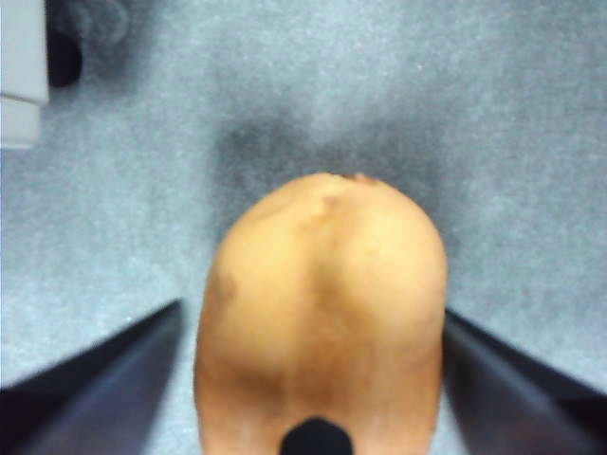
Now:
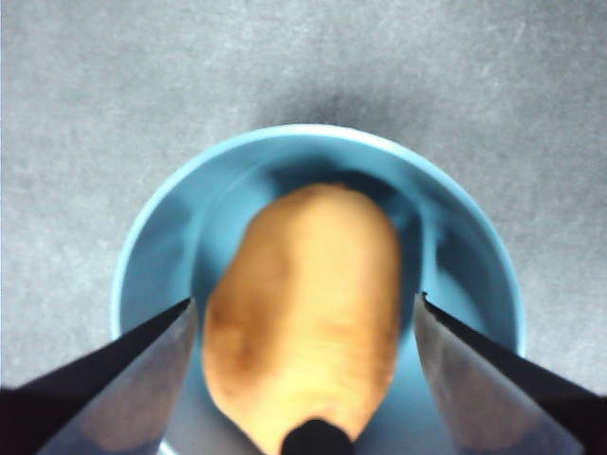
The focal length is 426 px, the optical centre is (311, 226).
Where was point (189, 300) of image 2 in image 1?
on the gripper
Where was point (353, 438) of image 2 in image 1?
out of view
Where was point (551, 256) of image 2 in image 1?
out of view
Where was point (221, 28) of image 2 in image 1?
out of view
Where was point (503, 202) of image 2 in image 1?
out of view
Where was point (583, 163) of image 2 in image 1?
out of view
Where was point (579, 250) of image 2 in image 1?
out of view
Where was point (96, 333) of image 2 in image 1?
out of view
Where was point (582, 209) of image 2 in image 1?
out of view
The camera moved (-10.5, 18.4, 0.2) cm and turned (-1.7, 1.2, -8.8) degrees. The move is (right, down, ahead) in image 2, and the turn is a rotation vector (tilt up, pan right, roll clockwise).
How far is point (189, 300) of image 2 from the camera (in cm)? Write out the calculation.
In image 1: it moves with the camera, so can't triangulate
Depth ~ 12.4 cm
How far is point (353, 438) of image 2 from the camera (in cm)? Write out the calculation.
In image 1: out of view, so can't triangulate
Depth ~ 12.8 cm
